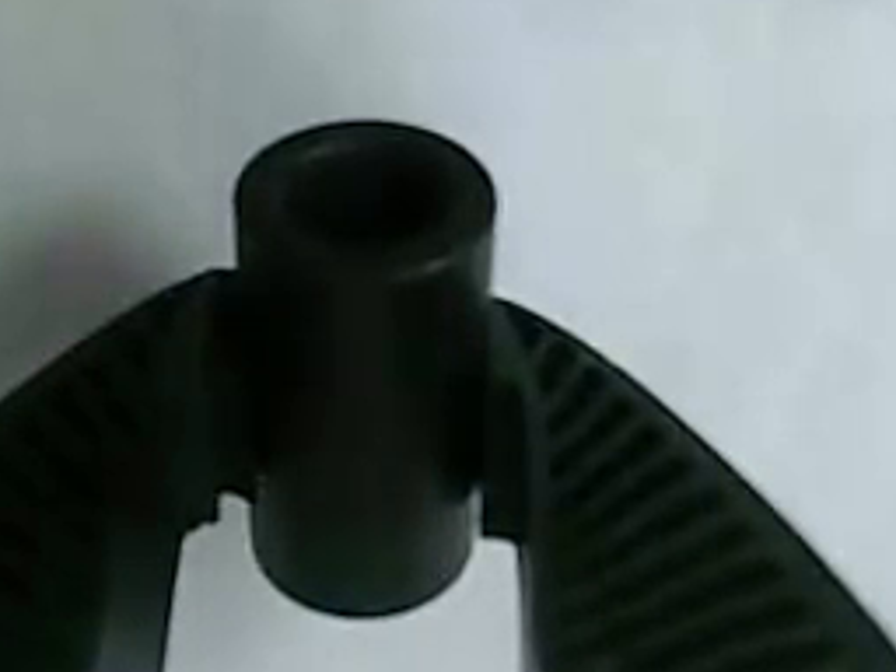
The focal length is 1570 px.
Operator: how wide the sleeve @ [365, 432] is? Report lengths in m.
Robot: 0.019
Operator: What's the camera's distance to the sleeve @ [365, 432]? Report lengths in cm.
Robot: 12.0
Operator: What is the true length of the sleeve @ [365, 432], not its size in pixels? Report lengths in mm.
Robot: 41
